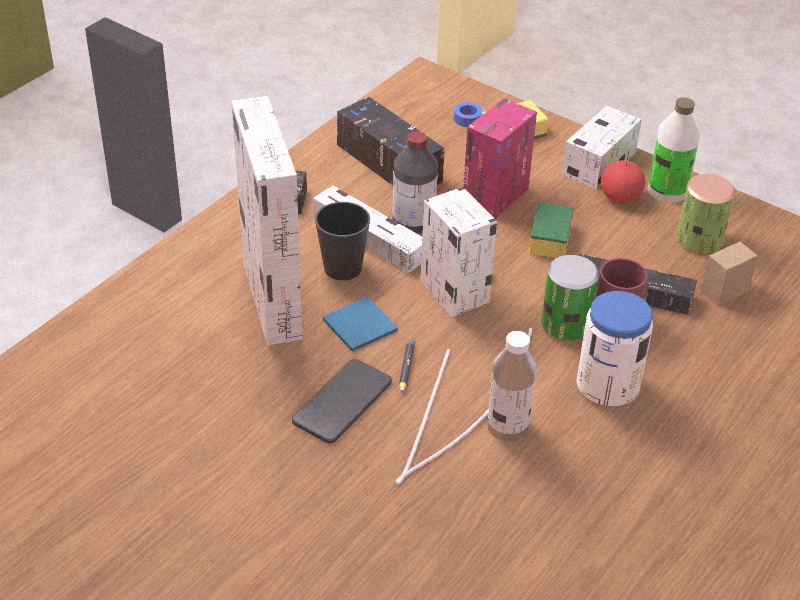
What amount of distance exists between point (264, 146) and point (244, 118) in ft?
0.237

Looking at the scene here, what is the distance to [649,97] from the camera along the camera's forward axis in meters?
4.135

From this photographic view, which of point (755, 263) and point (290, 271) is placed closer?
point (290, 271)

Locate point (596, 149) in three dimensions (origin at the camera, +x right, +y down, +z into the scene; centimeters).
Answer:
(32.5, -24.9, 219.5)

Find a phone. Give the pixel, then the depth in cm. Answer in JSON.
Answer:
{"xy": [341, 400], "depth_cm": 184.7}

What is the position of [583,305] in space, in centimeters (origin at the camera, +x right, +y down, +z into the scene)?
(26.4, 0.8, 191.0)

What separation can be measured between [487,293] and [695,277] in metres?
0.337

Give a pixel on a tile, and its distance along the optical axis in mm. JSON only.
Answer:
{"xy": [360, 324], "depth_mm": 1963}

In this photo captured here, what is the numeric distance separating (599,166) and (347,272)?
1.564ft

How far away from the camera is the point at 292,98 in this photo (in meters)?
4.083

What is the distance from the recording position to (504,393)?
1.750 metres

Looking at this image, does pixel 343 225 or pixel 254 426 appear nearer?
pixel 254 426

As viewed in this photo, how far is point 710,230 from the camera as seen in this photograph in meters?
2.073

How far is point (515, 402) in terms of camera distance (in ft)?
5.765

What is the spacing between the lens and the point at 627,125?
2.248 meters

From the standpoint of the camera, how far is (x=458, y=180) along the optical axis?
88.15 inches

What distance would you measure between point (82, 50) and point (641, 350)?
2.934 meters

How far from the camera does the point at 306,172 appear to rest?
2.245 metres

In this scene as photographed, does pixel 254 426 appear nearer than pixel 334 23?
Yes
